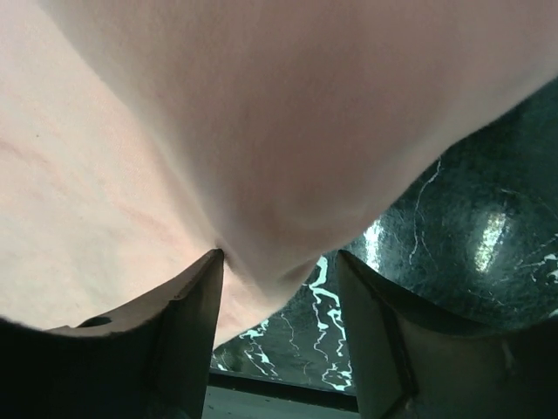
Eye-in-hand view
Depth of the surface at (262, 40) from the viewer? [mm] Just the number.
99
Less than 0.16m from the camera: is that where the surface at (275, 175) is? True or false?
True
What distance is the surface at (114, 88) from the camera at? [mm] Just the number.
124
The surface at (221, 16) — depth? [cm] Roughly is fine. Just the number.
10
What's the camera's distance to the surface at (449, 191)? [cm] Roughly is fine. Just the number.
13
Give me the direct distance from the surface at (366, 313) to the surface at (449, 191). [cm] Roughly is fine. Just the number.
7
